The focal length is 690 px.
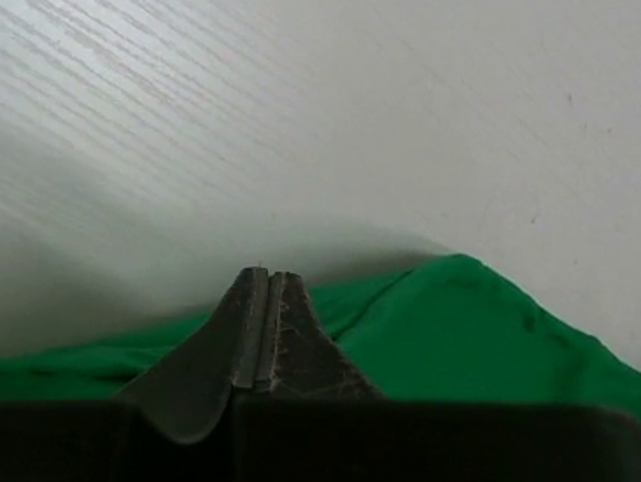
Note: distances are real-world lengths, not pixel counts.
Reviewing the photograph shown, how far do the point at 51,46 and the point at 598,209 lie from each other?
27.5cm

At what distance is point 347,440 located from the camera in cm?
3.3

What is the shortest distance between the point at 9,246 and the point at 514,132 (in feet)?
0.706

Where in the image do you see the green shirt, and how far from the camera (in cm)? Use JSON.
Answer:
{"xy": [503, 344], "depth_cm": 32.0}

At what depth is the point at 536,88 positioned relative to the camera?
0.312m

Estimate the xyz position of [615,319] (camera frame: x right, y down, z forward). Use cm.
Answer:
(16.1, 4.3, 38.1)

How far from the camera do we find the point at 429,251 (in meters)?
0.293

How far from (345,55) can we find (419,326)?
11.3cm

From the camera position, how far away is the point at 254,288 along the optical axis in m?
0.130

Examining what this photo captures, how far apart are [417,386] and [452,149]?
99 millimetres

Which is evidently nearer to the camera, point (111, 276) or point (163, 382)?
point (163, 382)

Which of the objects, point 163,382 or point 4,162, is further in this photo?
point 4,162

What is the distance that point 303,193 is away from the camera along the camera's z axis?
252 millimetres

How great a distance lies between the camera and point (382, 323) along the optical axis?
26.7cm

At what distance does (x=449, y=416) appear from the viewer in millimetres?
34

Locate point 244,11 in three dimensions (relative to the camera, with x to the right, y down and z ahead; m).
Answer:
(-0.025, -0.076, 0.225)

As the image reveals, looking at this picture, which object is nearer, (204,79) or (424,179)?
(204,79)

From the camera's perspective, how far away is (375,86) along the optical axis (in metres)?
0.261
